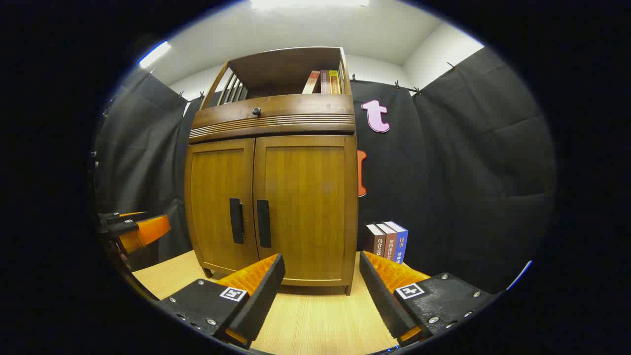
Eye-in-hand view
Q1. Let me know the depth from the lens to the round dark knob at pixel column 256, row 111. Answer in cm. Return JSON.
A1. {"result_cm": 41.1}

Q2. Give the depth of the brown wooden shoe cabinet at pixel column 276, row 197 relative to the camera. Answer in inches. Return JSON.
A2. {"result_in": 16.3}

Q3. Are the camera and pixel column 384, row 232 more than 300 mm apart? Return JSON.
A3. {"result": true}

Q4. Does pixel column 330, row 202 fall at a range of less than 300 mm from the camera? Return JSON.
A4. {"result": false}

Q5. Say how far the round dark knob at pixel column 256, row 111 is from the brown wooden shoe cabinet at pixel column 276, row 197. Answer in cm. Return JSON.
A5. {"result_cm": 29.9}

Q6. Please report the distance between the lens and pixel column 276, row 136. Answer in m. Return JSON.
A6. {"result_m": 0.417}

